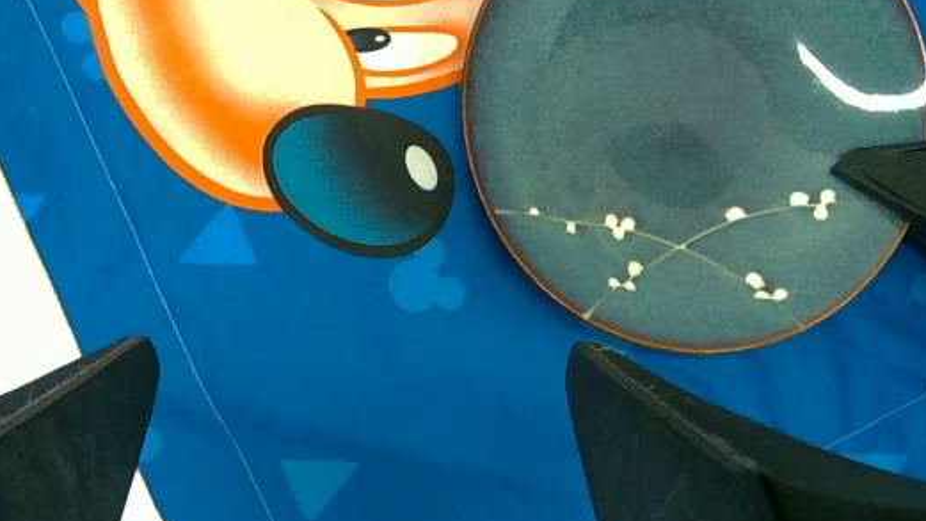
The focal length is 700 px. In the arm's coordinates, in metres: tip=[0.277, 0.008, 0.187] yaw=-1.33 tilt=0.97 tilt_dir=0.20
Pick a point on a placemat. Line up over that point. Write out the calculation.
Placemat: at (361, 459)
Spot straight below the gripper: (352, 343)
Error right in the picture: about 0.005 m
Error up in the picture: about -0.053 m
Picture right, in the arm's axes = (cos(yaw), sin(yaw)) = (cos(-1.33), sin(-1.33)) = (0.238, -0.971)
Picture up, in the arm's axes = (-sin(yaw), cos(yaw)) = (0.971, 0.238)
Move = error right * picture right + error up * picture up = 0.005 * (0.238, -0.971) + (-0.053) * (0.971, 0.238) = (-0.050, -0.017) m
Goal = tip + move = (0.277, 0.008) + (-0.050, -0.017) = (0.227, -0.009) m
Distance to move = sqrt((-0.050)^2 + (-0.017)^2) = 0.053 m
Already lined up (within 0.02 m)? 0.053 >= 0.02, so no
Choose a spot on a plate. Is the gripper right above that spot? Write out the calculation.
Plate: at (692, 104)
Spot straight below the gripper: (352, 343)
Error right in the picture: about 0.158 m
Error up in the picture: about 0.112 m
Picture right, in the arm's axes = (cos(yaw), sin(yaw)) = (cos(-1.33), sin(-1.33)) = (0.238, -0.971)
Picture up, in the arm's axes = (-sin(yaw), cos(yaw)) = (0.971, 0.238)
Move = error right * picture right + error up * picture up = 0.158 * (0.238, -0.971) + 0.112 * (0.971, 0.238) = (0.146, -0.127) m
Goal = tip + move = (0.277, 0.008) + (0.146, -0.127) = (0.423, -0.119) m
Distance to move = sqrt(0.146^2 + (-0.127)^2) = 0.194 m
Lined up (within 0.02 m)? 0.194 >= 0.02, so no
